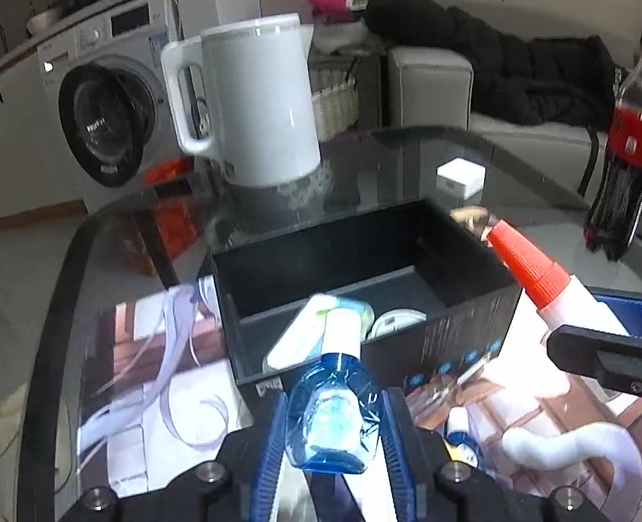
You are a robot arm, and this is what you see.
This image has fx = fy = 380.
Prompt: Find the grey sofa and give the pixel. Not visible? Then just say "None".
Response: 523,137

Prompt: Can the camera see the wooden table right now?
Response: No

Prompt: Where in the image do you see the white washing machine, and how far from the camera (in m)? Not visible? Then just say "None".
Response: 108,100, 1.094 m

